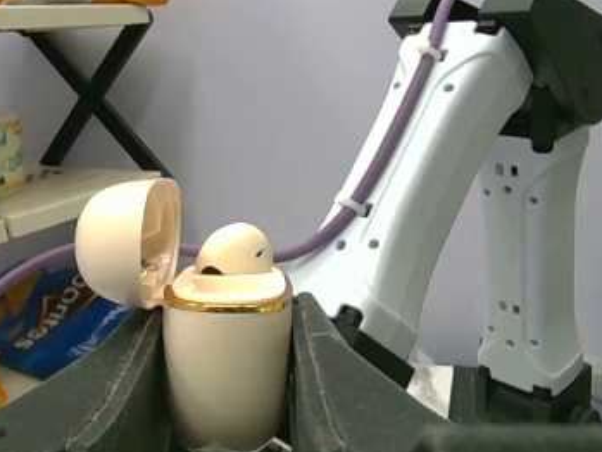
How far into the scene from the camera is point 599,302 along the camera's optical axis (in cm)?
81.9

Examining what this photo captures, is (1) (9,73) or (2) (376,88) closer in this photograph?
(2) (376,88)

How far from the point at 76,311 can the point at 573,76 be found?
2.129 ft

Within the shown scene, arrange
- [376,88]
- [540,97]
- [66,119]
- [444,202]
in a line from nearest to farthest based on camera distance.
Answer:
[444,202], [540,97], [376,88], [66,119]

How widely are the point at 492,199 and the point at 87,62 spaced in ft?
2.044

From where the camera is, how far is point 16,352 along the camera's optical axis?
79.2cm

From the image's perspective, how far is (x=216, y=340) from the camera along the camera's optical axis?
0.113 m

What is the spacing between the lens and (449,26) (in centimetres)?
37.8

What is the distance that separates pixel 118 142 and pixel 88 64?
0.363ft

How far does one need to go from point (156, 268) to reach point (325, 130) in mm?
739

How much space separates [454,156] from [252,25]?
55.2cm

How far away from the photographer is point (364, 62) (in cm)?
81.8

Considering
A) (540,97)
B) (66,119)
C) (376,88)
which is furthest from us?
(66,119)

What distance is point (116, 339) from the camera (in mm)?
114

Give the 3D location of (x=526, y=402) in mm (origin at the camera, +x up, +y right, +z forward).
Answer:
(-131, 166, 508)

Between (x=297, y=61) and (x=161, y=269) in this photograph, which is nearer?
(x=161, y=269)

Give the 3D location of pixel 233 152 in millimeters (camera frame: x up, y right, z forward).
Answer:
(97, -90, 893)

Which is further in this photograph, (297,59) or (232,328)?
(297,59)

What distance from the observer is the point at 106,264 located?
0.120m

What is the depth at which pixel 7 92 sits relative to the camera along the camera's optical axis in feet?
3.090

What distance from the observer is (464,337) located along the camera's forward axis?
2.893 feet

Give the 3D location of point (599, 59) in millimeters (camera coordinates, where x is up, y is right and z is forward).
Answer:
(98, 175, 405)

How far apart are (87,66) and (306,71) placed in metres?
0.297
